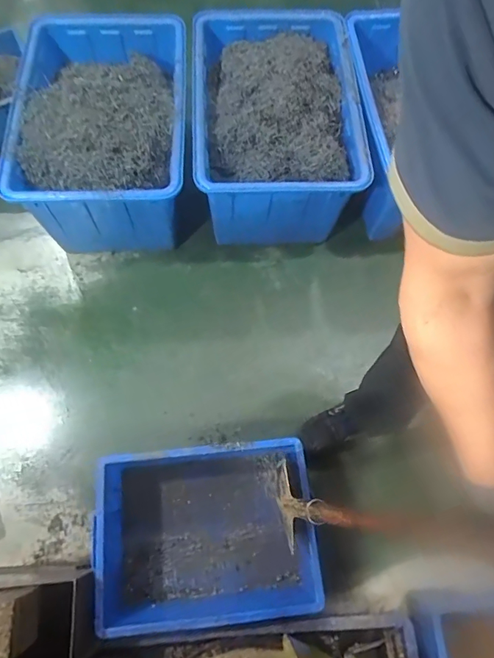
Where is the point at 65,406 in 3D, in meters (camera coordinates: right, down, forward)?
(-0.510, 0.218, 1.225)

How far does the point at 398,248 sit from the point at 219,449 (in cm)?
86.6

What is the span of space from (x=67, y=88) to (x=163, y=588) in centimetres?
128.7

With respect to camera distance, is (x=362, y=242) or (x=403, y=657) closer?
(x=403, y=657)

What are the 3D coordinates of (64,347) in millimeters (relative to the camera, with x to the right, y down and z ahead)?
(-534, 53, 1271)

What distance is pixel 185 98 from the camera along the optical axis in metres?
1.173

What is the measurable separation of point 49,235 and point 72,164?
0.362m

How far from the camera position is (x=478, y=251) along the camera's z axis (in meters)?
0.301

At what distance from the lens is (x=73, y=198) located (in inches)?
42.02

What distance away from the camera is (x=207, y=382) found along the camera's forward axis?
126.4 cm

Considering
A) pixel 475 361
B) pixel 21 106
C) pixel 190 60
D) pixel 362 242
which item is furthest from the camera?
pixel 362 242

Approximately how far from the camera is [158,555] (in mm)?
1093

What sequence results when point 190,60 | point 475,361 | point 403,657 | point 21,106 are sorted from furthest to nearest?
point 190,60 > point 21,106 > point 403,657 > point 475,361

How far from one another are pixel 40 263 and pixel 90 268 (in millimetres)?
152

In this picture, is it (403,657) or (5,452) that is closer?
(403,657)

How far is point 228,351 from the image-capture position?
1.302m

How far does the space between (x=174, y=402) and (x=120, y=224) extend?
1.698 ft

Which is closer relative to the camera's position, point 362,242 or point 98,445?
point 98,445

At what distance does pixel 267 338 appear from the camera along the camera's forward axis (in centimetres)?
132.7

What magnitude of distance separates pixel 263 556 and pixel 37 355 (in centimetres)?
82.2

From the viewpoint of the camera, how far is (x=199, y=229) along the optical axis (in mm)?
1376

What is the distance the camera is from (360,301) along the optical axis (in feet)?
4.469

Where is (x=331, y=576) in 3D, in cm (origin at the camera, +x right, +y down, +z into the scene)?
(20.3, 59.7, 108.3)
